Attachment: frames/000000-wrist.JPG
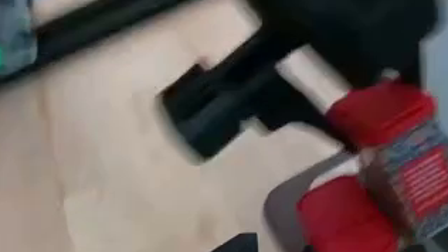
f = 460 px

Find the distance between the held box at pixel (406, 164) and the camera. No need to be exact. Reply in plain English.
Its depth is about 23 centimeters.
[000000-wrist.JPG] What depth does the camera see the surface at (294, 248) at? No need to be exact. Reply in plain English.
It's about 30 centimeters away.
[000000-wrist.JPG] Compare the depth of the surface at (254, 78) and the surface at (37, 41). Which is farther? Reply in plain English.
I think the surface at (37, 41).
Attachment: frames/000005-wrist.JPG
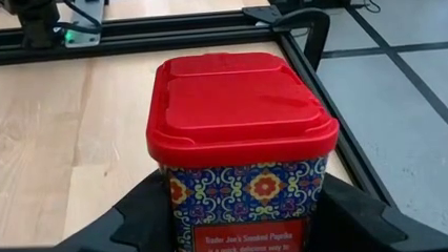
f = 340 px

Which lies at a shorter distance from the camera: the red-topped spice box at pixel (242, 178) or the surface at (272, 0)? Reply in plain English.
The red-topped spice box at pixel (242, 178), it seems.
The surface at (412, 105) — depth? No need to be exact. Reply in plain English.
173 centimeters from the camera.
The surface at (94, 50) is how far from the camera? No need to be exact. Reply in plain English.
The camera is 51 centimeters from the surface at (94, 50).
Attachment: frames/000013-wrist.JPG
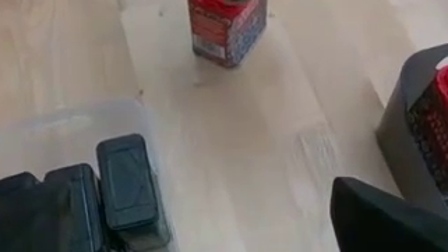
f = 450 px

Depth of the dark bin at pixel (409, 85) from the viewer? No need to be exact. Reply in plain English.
Maybe 31 centimeters.
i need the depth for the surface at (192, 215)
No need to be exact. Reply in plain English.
That's 35 centimeters.
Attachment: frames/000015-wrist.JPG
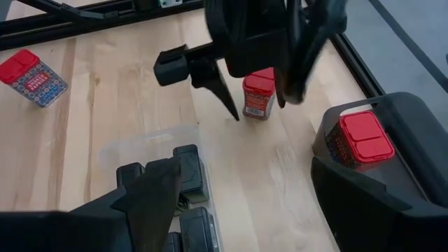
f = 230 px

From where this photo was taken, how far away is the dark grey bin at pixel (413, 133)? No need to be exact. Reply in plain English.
31 centimeters or so.
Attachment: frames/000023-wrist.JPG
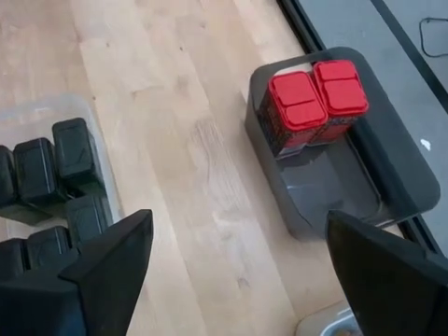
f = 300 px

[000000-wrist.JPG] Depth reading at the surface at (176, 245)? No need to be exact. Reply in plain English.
Somewhere near 40 centimeters.
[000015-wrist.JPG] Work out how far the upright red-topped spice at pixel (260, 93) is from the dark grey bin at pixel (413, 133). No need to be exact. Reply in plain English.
About 22 centimeters.
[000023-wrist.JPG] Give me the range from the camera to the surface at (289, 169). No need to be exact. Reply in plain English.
Roughly 38 centimeters from the viewpoint.
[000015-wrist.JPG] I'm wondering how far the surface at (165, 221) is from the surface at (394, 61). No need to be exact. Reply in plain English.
About 185 centimeters.
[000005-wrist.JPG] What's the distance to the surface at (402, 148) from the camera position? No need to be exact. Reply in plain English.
That's 153 centimeters.
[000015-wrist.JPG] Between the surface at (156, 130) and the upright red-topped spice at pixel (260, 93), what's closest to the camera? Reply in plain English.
The upright red-topped spice at pixel (260, 93) is closer.
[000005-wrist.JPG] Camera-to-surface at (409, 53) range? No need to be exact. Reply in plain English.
Somewhere near 206 centimeters.
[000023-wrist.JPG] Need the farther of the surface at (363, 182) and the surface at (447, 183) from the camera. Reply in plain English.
The surface at (447, 183) lies farther out.
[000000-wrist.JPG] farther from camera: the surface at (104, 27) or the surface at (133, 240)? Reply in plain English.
It's the surface at (104, 27).
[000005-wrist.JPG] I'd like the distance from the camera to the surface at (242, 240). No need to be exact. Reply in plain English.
The depth is 9 centimeters.
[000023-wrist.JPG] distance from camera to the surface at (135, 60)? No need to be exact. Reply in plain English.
About 41 centimeters from the camera.
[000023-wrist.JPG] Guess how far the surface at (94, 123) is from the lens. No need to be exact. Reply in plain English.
36 centimeters, roughly.
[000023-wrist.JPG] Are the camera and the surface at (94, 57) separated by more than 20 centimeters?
yes
